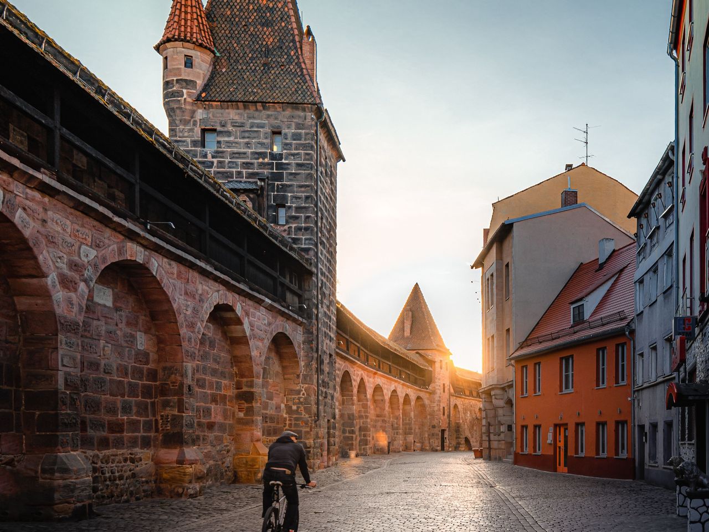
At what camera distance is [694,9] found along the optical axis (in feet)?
49.3

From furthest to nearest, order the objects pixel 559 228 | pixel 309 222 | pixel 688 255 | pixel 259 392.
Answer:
pixel 559 228 → pixel 309 222 → pixel 259 392 → pixel 688 255

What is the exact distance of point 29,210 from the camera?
10211 millimetres

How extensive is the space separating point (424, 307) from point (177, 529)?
5927 centimetres

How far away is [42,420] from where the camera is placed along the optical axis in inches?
425

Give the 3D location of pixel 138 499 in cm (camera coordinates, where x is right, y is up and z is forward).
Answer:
(-351, -380, 1412)

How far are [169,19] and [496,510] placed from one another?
58.6 ft

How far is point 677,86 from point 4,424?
50.3 feet

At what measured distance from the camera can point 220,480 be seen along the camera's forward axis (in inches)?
719

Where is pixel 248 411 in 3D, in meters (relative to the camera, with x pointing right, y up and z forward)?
(-2.39, -3.27, 19.53)

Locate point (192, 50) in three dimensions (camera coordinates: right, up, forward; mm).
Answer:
(-4795, 6369, 25688)

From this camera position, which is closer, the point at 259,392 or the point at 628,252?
the point at 259,392

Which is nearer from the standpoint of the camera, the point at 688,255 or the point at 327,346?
the point at 688,255

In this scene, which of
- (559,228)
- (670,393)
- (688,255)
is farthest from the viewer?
(559,228)

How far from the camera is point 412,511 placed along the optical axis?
13820 millimetres

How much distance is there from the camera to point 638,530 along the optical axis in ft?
38.3

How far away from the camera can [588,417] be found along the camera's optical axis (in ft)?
85.8

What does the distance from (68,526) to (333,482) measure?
1105 centimetres

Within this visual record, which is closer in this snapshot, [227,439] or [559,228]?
[227,439]

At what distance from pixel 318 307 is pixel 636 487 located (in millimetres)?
10571

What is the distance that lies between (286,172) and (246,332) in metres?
8.26

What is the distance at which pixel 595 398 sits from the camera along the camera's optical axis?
84.7 feet

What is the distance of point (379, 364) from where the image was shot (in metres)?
44.8
